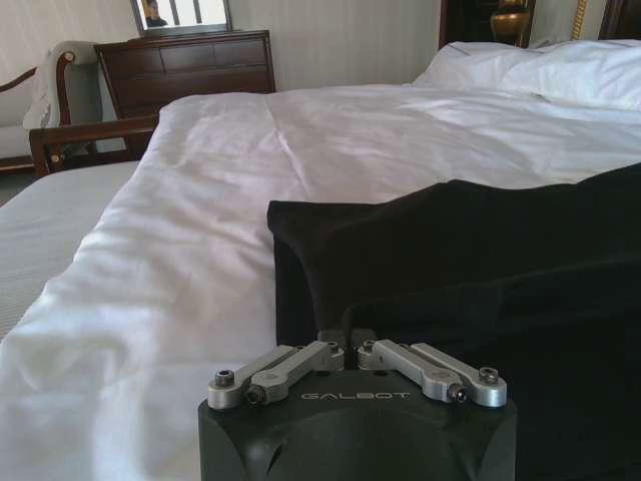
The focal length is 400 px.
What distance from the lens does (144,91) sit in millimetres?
2762

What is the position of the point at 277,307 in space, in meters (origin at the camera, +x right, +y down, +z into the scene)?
(-0.034, 0.047, 0.303)

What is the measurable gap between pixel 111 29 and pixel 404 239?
347.5 centimetres

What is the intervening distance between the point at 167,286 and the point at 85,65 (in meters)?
2.927

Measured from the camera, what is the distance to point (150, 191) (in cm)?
59.2

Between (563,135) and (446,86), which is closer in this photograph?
(563,135)

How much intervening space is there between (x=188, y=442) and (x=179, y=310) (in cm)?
11.5

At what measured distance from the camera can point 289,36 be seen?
325.4 centimetres

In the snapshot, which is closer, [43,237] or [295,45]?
[43,237]

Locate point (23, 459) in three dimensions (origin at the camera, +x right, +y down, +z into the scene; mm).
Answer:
(-163, 116, 215)

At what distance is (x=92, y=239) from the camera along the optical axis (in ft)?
1.535

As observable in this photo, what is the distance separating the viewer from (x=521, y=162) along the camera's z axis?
64.6cm

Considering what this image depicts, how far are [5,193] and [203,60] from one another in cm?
158.8

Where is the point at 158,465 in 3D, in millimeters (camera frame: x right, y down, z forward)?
(-87, 116, 208)

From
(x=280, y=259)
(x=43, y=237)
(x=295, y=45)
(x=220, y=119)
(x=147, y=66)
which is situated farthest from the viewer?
(x=295, y=45)

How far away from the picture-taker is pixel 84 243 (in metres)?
0.485

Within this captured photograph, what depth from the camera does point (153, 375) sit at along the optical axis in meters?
0.256

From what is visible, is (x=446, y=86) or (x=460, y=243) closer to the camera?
(x=460, y=243)

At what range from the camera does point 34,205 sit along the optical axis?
1.111 metres

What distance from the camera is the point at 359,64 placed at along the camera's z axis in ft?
11.387

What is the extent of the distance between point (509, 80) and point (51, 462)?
1349mm

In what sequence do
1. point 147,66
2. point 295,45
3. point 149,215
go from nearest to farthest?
point 149,215, point 147,66, point 295,45

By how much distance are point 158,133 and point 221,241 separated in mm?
814
